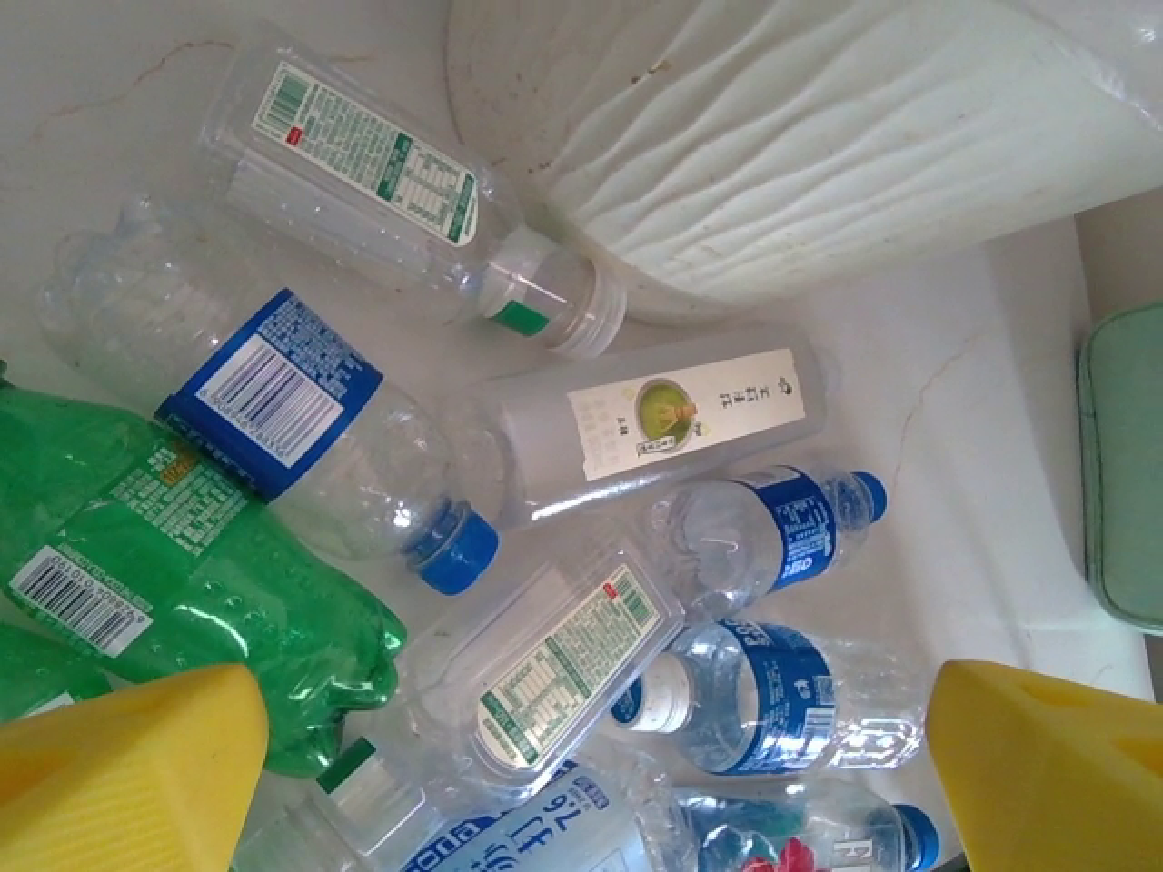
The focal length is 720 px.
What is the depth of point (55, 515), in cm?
17.3
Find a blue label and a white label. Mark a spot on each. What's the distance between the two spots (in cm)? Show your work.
Blue label: at (271, 391), depth ≈ 20.5 cm
White label: at (673, 415), depth ≈ 28.1 cm
Difference across the image ≈ 12.5 cm
Depth difference = 28.1 - 20.5 = 7.6 cm
Straight-line distance = √(difference across the image² + depth difference²) = √(12.5² + 7.6²) = 14.6 cm
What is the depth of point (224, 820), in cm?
8.6
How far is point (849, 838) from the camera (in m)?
0.31
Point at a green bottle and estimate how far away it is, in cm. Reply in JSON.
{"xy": [166, 545], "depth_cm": 18.3}
